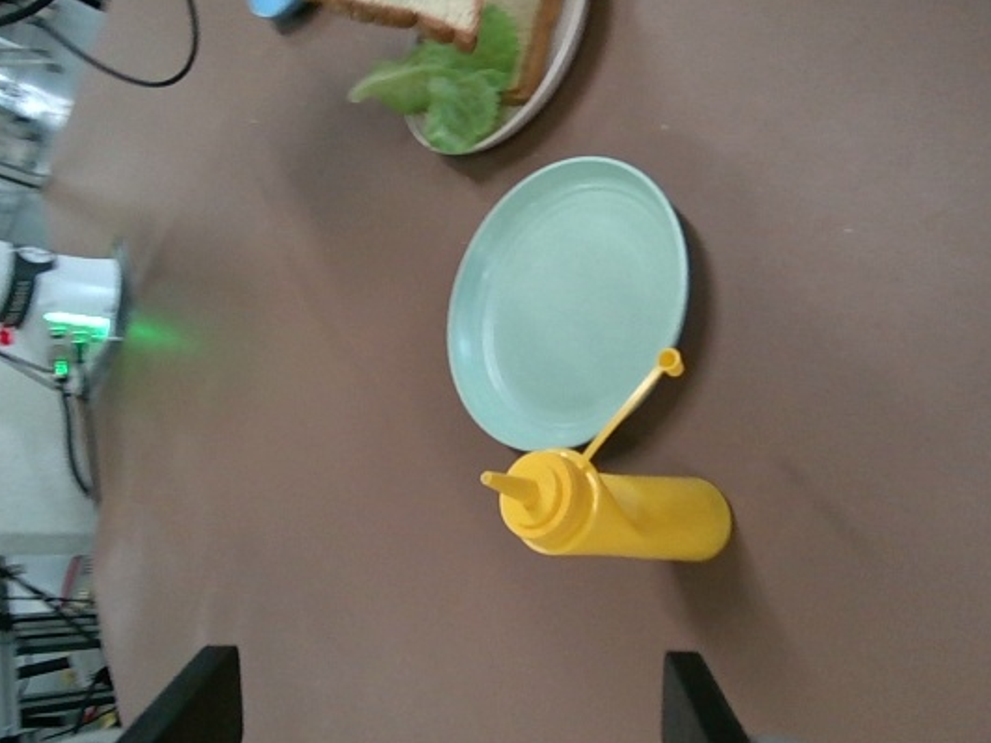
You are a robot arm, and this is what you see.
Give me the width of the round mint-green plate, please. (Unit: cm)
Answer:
19.5
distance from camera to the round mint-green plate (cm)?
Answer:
49.2
